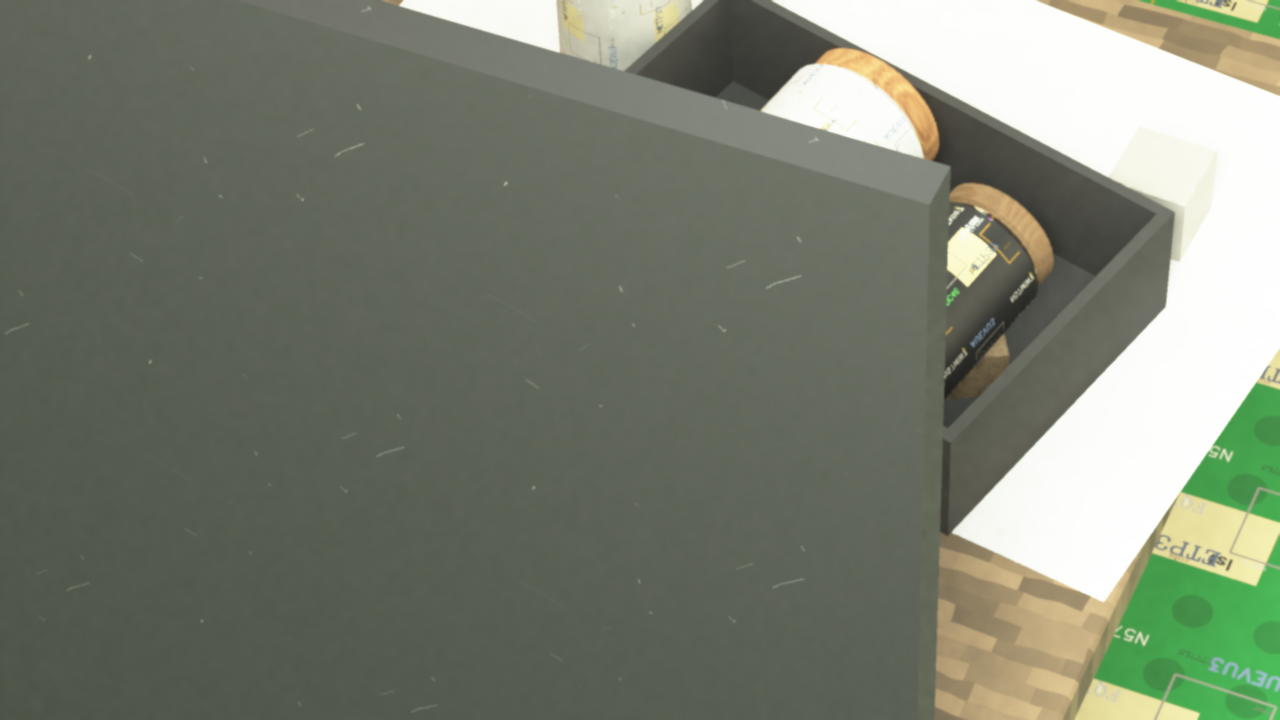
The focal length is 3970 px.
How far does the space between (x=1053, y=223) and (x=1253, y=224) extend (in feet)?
0.385

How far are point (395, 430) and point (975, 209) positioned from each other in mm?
524

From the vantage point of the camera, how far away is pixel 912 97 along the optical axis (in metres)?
2.109

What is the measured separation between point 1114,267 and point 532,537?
0.536 meters

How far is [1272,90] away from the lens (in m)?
2.256

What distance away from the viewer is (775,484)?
1.539 m

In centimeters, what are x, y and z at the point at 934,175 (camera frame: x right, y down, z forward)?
(10.3, -6.5, 139.4)

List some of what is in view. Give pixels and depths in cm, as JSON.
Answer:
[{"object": "cube", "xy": [1171, 180], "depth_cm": 214.9}]

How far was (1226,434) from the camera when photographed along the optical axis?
113.74 inches

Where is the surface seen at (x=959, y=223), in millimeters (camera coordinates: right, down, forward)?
(165, -71, 2053)

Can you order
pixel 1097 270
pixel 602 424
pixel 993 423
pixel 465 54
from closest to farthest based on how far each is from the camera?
pixel 465 54 → pixel 602 424 → pixel 993 423 → pixel 1097 270

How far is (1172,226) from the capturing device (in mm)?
2101

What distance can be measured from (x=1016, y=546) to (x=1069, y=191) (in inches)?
8.21

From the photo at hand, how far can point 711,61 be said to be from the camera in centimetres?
224.1

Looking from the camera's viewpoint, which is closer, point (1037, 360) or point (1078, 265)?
point (1037, 360)

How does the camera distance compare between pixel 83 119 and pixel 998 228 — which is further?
pixel 998 228

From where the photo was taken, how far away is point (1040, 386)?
2.057 m

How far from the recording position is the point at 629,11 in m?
2.180
